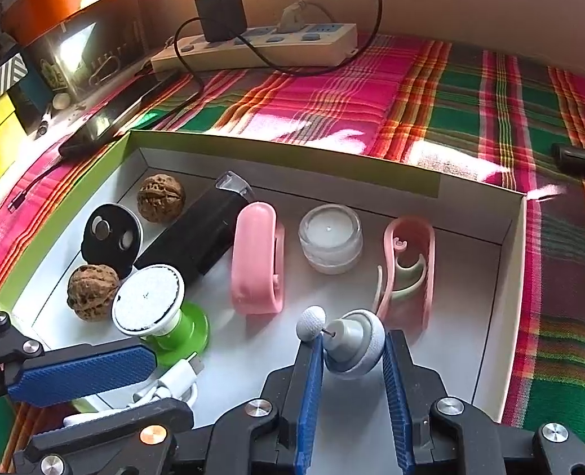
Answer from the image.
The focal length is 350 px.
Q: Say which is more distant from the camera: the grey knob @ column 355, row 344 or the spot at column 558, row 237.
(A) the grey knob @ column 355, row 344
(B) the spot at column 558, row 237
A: (B)
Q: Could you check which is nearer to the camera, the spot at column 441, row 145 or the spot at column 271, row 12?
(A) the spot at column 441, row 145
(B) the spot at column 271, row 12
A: (A)
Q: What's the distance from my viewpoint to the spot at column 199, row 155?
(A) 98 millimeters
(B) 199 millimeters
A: (B)
